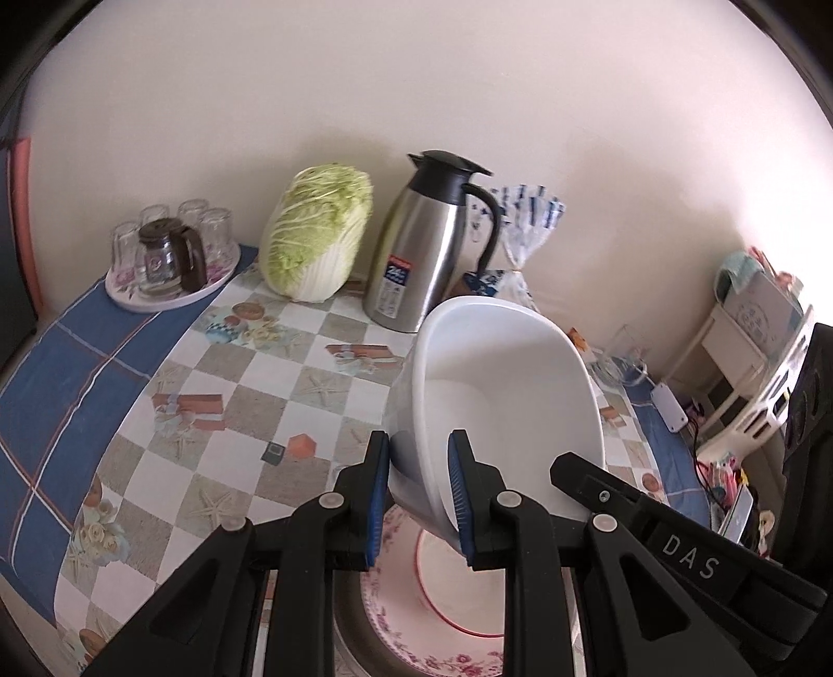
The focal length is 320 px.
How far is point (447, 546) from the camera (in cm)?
25.2
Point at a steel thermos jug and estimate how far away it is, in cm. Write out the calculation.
Position in the image: (422, 245)
Edge pixels: (382, 227), (488, 265)
Size in the image = √((488 - 382)² + (265 - 227)²) = 113 px
Physical size ≈ 16.1 cm
Distance from the camera = focal length · physical size / size in the image = 320 · 16.1 / 113 = 45.6 cm
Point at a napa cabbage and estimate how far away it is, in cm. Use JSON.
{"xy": [318, 235], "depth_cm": 38.7}
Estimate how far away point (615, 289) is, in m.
0.592
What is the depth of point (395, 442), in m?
0.107
